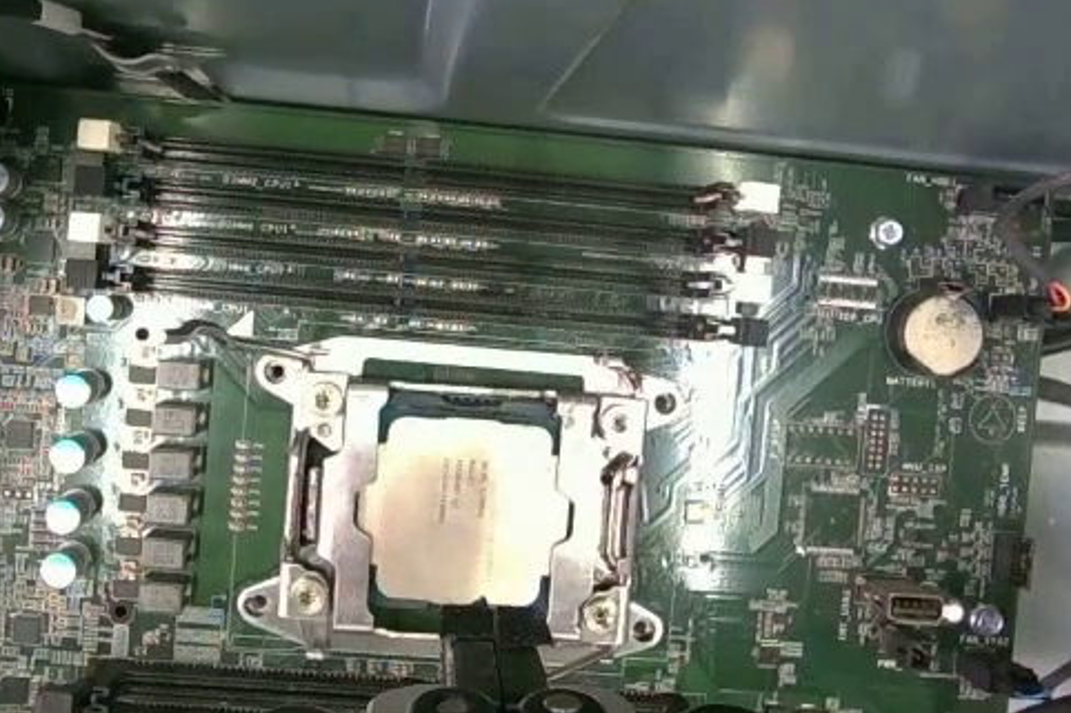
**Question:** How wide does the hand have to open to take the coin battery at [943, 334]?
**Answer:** approx. 2.4 centimetres

